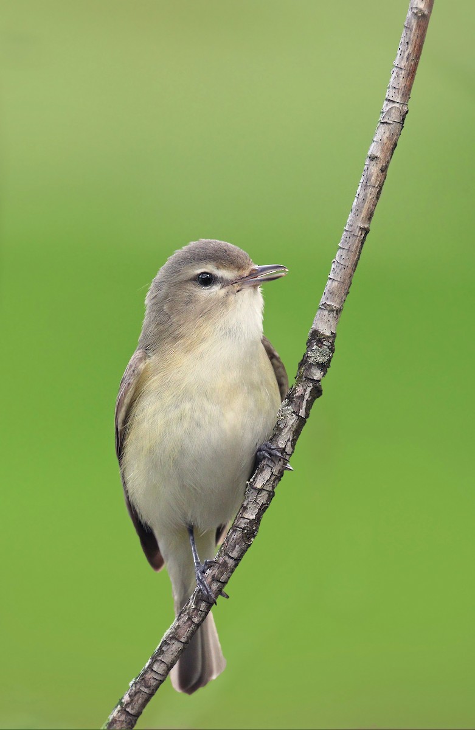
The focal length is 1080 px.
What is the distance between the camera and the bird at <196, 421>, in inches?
About 10.2 inches
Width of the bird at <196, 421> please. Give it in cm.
About 3.9 centimeters
